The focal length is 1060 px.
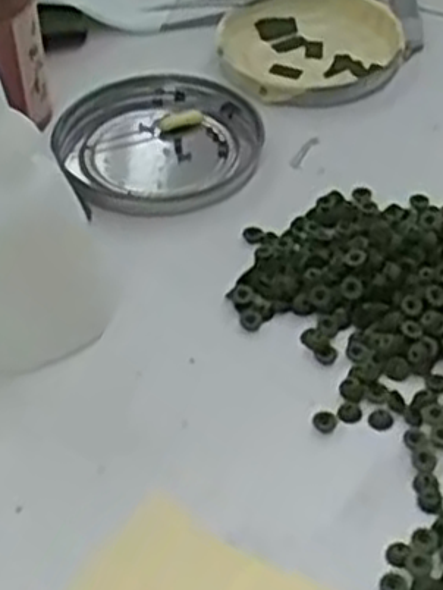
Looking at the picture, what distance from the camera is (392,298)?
0.338m

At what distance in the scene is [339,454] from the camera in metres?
0.308

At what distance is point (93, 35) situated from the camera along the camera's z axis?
47.1 cm

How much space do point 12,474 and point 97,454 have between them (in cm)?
2.4

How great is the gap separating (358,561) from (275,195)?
0.501 ft

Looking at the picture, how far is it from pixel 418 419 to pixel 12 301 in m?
0.124

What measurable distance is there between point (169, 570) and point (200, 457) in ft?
0.120

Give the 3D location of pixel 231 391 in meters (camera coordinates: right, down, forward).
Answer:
(0.003, 0.029, 0.325)

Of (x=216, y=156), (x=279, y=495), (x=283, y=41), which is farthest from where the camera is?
(x=283, y=41)

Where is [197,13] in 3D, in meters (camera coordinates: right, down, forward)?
(-0.011, -0.128, 0.477)

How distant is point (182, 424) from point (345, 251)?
8.2cm

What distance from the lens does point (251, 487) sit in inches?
11.84

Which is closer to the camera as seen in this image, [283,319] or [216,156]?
[283,319]

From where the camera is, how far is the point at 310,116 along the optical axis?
423 mm

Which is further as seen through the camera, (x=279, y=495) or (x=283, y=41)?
(x=283, y=41)

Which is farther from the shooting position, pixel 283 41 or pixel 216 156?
pixel 283 41

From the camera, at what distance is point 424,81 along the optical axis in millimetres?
505

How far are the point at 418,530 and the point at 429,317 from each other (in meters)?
0.072

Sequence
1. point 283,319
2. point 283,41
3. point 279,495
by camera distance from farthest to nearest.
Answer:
point 283,41 > point 283,319 > point 279,495

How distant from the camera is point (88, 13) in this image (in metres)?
0.477

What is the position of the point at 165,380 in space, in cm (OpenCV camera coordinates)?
(-1.7, 2.6, 32.9)

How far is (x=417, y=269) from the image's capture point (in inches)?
13.34

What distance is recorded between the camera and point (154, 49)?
47.0cm
